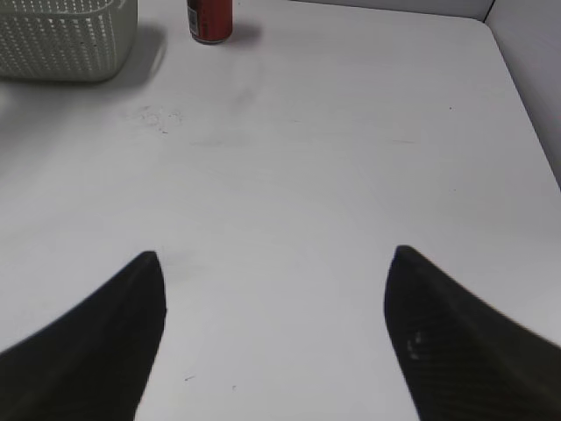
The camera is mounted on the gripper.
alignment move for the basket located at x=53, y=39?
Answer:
21.1 cm left, then 3.6 cm up
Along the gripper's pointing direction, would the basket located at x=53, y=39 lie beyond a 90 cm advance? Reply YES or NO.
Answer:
NO
